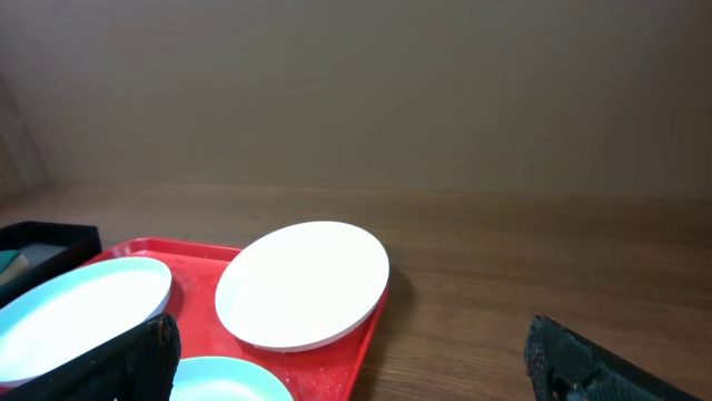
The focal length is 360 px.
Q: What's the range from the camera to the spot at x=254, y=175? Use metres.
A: 0.717
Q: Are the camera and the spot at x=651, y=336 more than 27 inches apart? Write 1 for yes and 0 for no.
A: 0
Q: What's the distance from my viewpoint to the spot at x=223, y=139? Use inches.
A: 27.6
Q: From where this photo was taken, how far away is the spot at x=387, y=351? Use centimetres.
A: 32.0
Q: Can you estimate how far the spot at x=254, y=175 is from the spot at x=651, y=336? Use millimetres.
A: 632
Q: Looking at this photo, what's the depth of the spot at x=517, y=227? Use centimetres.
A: 48.8
